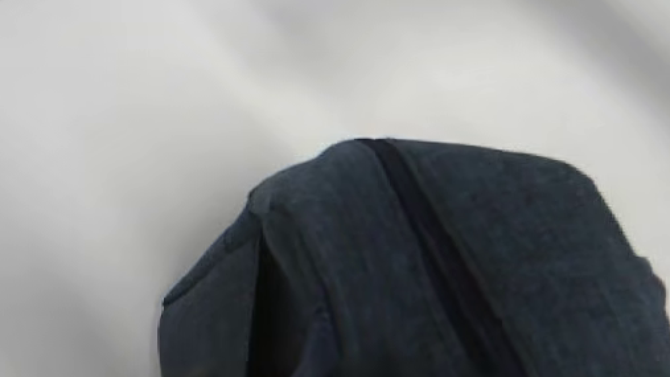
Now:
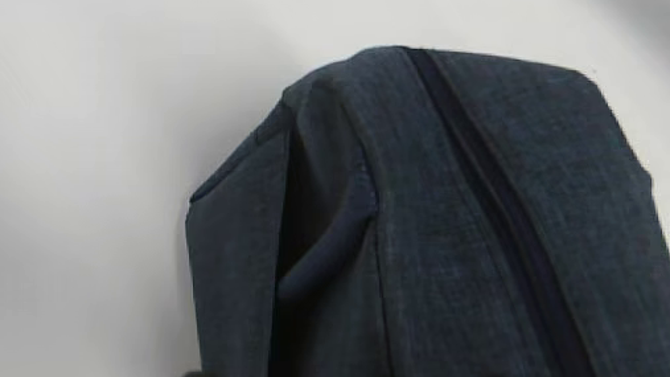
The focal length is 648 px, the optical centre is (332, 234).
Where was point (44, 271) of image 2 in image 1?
out of view
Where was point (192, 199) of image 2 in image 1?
[164, 301]
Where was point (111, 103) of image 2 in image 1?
[84, 201]
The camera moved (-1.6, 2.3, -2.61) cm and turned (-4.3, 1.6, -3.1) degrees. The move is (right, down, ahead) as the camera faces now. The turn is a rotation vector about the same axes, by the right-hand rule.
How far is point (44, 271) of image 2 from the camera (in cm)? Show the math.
In image 1: out of view, so can't triangulate
Estimated depth: about 34.7 cm
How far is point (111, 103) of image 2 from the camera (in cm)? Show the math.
In image 1: (84, 201)
Lens distortion: small
With the camera's turn undone = (84, 201) rotated by (4.3, -1.6, 3.1) degrees = (65, 137)
Parallax in x = 65 - 111 = -46 px
Pixels from centre = 65 - 332 = -267 px
Depth = (focal length * move right - pixels from centre * move ahead) / parallax = (648 * (-1.6) - (-267) * (-2.61)) / (-46) = (-1036.8 - 696.87) / (-46) = -1733.67 / (-46) = 37.7 cm
